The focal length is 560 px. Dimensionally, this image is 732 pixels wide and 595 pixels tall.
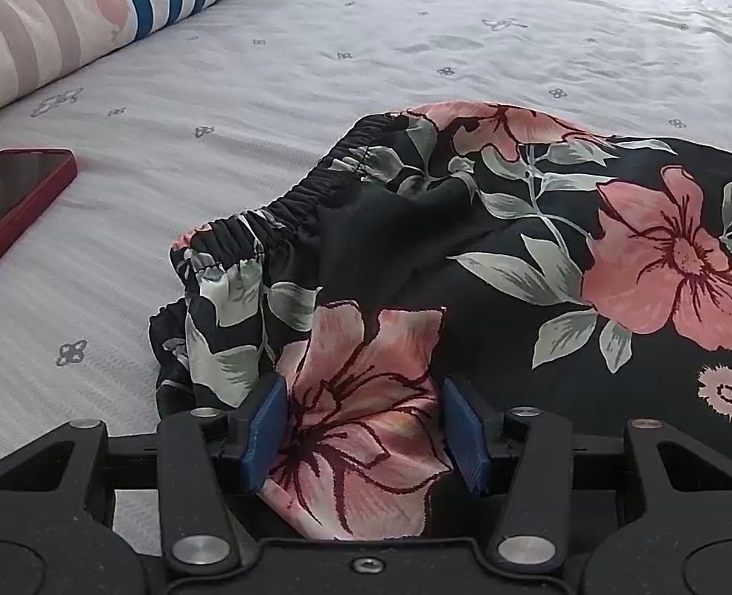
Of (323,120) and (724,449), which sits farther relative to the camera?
(323,120)

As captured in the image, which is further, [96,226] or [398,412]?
[96,226]

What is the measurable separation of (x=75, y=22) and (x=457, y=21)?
1.140 ft

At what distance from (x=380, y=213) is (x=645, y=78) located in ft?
1.043

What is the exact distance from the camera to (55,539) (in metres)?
0.058

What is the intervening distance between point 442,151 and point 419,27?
0.287 m

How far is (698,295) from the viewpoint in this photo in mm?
198

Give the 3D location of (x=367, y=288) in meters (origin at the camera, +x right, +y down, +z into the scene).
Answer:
(0.000, -0.003, 0.171)

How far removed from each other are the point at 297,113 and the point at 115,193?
4.73 inches

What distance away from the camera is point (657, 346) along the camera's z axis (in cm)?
18.1

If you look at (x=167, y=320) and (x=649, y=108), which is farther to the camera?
(x=649, y=108)

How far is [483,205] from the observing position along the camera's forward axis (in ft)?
0.697

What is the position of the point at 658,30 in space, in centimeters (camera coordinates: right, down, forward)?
(31.4, -28.0, 48.3)

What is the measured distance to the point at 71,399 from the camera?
17.3cm

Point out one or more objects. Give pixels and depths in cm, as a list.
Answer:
- bed [370,10]: 50.0 cm
- pants [631,262]: 20.5 cm

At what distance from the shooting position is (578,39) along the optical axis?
43.7 centimetres

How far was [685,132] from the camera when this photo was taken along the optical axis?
304mm

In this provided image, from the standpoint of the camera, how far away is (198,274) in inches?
6.06
